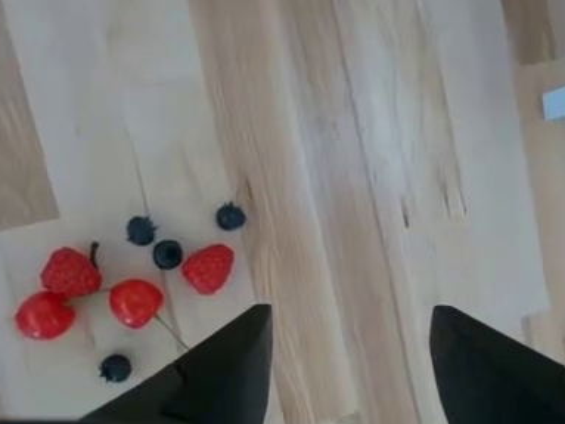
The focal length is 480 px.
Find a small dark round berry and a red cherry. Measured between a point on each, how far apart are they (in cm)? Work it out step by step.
Small dark round berry: pixel (167, 250), depth ≈ 24.5 cm
Red cherry: pixel (134, 293), depth ≈ 23.4 cm
Difference in the image plane ≈ 2.4 cm
Depth difference = 24.5 − 23.4 = 1.1 cm
Straight-line distance = √(difference in the image plane² + depth difference²) = √(2.4² + 1.1²) = 2.6 cm
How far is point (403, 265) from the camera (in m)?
0.276
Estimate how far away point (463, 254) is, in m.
0.282
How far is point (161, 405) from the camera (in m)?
0.061
